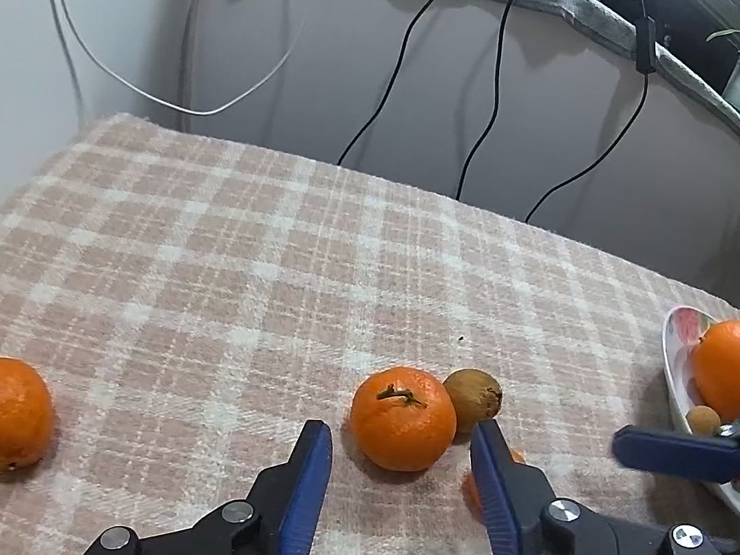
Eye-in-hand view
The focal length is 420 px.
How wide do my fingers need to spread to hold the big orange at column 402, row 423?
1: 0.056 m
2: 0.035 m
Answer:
2
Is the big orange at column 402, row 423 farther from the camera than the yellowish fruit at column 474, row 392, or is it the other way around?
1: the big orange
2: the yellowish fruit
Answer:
2
